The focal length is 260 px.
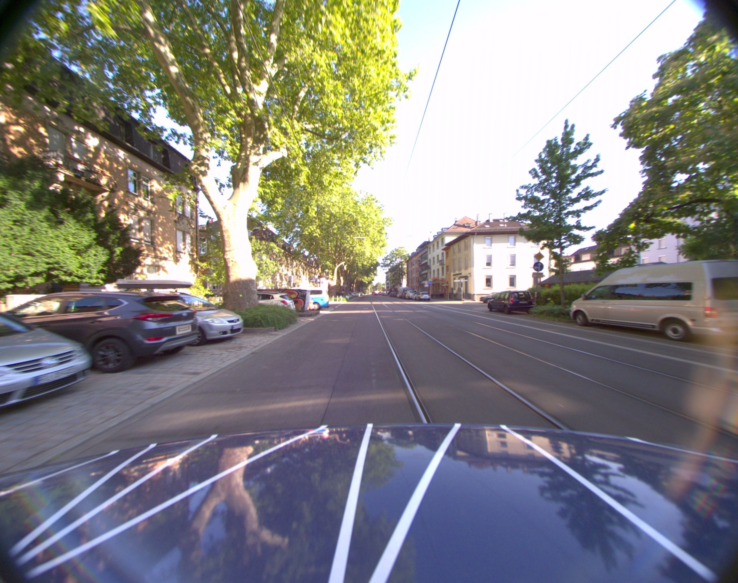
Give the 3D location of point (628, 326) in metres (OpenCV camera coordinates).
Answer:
(9.23, 1.14, 9.27)

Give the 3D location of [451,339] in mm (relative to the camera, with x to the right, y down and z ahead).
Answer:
(2691, 1497, 8543)

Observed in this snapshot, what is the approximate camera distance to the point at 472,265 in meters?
37.7

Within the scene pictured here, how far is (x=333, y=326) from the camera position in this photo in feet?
42.2

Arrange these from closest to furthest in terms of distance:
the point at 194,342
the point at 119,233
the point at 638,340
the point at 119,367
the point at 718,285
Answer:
the point at 119,367
the point at 194,342
the point at 718,285
the point at 638,340
the point at 119,233

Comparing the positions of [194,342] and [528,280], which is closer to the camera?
[194,342]

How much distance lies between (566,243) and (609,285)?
417 centimetres

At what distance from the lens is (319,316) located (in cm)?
1844

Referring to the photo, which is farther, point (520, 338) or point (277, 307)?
point (277, 307)

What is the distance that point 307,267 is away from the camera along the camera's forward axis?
75746 mm

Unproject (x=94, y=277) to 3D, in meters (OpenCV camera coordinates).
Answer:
(-13.54, -0.84, 12.74)

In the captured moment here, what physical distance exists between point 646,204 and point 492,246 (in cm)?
2609

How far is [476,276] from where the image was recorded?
1484 inches

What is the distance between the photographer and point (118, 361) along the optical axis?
509 cm

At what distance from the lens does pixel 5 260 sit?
930 cm

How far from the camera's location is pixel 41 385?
3.62 meters

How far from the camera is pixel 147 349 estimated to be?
5311 mm

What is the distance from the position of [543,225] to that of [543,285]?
38.2 feet

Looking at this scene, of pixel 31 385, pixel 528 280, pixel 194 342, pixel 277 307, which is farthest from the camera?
pixel 528 280

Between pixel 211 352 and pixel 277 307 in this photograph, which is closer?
pixel 211 352

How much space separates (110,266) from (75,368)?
12.4 m

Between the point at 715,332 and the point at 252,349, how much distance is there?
13048 mm

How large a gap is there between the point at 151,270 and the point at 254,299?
1570cm
